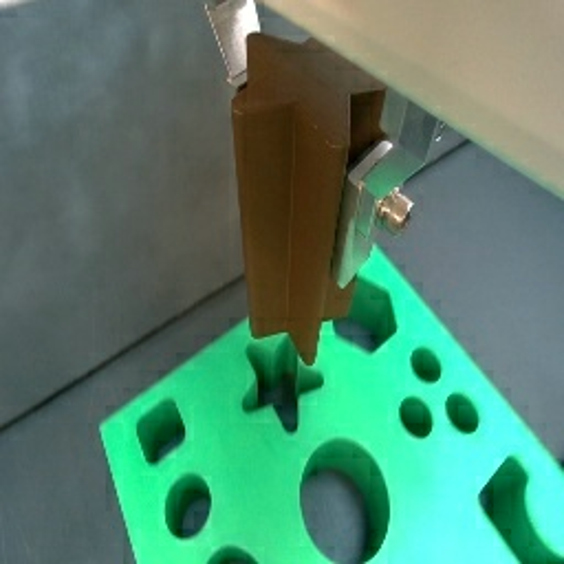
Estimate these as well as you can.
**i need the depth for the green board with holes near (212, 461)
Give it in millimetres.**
The green board with holes near (212, 461) has a depth from the camera of 210 mm.

